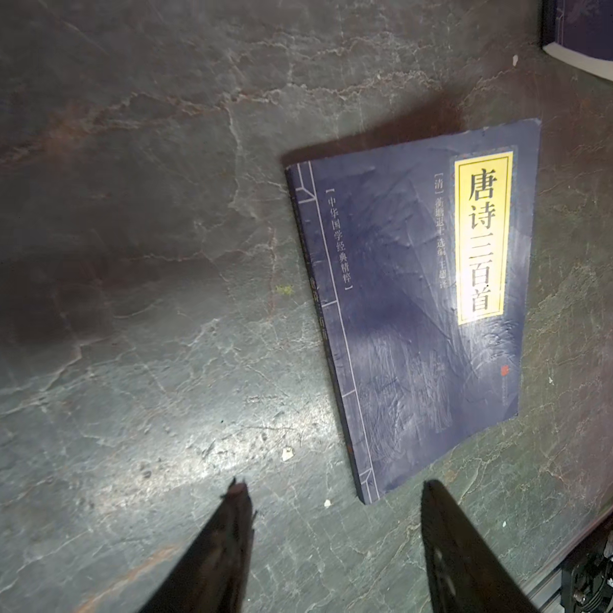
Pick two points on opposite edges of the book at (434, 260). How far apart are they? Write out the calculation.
Actual size ≈ 19.0 cm
Edge pixels: (412, 142), (467, 437)
Apparent size = sqrt((467 - 412)^2 + (437 - 142)^2) = 300 px
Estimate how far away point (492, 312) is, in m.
0.23
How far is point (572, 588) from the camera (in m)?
0.37
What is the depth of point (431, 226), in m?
0.19
